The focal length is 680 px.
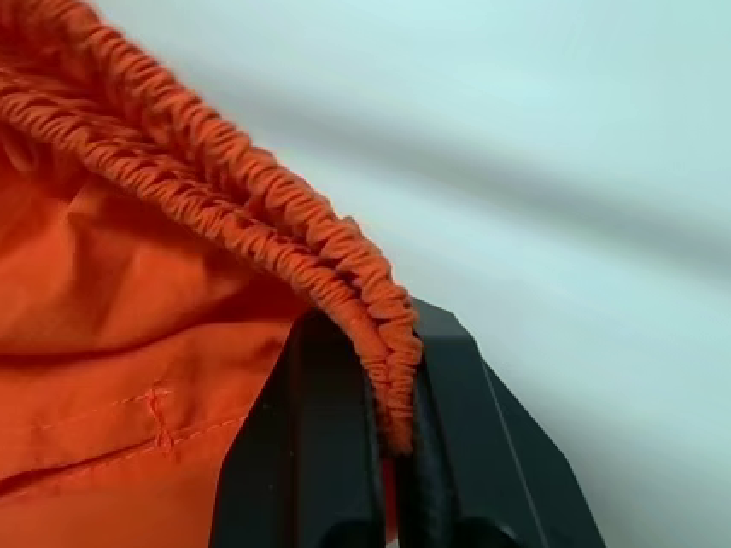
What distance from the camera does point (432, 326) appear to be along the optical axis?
0.249 feet

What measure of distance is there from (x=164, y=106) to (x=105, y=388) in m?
0.049

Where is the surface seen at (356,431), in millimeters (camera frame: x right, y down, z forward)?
(-1, 15, 66)

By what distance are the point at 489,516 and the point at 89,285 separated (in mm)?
71

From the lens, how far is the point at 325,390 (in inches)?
2.69

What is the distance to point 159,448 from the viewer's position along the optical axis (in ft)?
0.335

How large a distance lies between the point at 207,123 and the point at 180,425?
0.049m

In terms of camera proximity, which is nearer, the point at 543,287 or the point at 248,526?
the point at 248,526

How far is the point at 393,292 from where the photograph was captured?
0.076m

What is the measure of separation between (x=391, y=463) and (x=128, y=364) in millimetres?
52

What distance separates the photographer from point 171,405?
10.3 centimetres

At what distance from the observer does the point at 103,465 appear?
0.103 meters

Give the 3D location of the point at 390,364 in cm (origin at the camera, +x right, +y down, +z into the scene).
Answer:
(0.3, 1.0, 7.2)

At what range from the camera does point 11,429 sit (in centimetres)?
10.5

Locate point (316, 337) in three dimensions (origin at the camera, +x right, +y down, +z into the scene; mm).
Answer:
(-5, 7, 73)

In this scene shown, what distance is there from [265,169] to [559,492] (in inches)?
1.83

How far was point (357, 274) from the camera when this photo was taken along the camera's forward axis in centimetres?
7.6

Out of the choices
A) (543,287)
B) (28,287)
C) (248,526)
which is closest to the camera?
(248,526)

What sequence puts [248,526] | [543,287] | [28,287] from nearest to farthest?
[248,526] < [28,287] < [543,287]

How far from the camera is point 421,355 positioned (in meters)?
0.073

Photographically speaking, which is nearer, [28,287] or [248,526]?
[248,526]

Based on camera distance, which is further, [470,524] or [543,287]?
[543,287]
